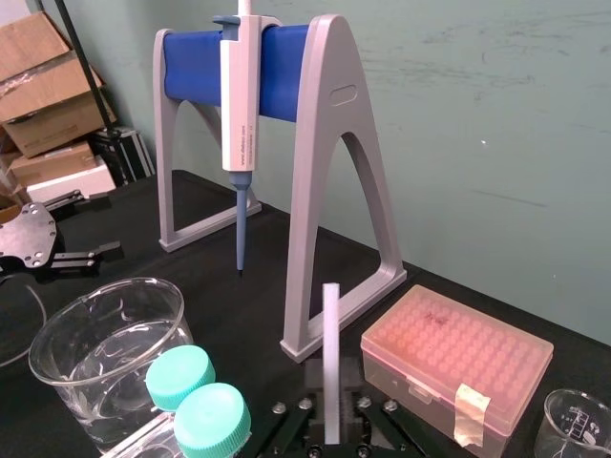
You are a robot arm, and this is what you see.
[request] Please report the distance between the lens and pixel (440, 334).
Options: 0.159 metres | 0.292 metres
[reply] 0.292 metres
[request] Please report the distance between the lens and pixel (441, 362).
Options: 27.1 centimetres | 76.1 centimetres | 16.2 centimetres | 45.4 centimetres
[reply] 27.1 centimetres
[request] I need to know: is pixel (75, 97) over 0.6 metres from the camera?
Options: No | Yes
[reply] Yes
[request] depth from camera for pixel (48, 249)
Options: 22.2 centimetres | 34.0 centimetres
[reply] 34.0 centimetres
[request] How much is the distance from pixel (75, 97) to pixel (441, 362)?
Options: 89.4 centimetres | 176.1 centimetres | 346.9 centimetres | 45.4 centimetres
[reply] 176.1 centimetres
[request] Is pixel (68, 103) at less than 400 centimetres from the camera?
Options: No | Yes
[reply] Yes
